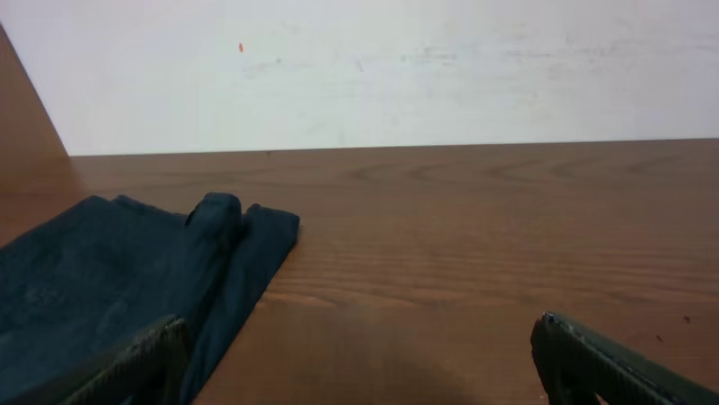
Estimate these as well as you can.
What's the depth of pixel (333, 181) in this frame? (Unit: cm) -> Around 51.7 cm.
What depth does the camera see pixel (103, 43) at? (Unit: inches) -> Around 21.5 in.
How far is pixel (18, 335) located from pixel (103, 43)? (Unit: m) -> Around 0.453 m.
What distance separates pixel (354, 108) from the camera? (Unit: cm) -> Around 58.0 cm.
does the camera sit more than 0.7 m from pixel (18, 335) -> No.
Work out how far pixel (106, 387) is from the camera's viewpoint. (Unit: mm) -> Around 65 mm.
